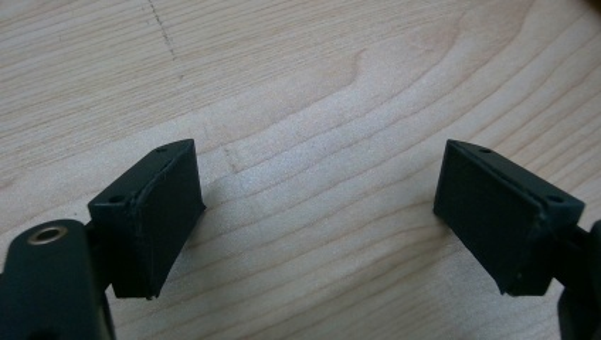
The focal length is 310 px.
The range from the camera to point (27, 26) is 0.132 m.
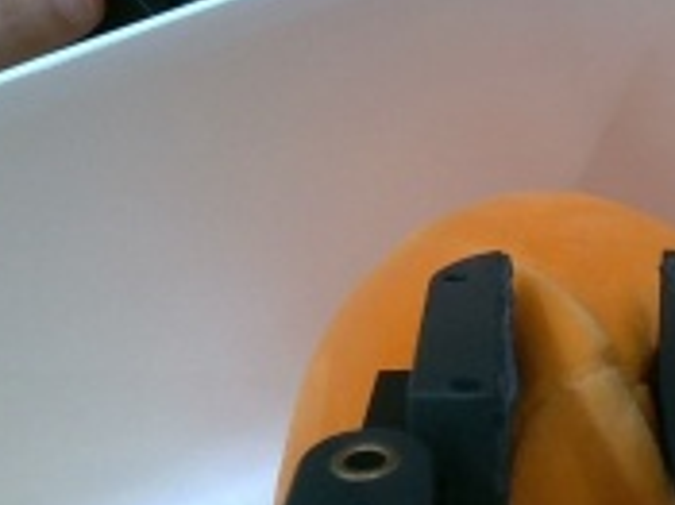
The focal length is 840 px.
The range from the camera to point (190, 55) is 0.152 m.
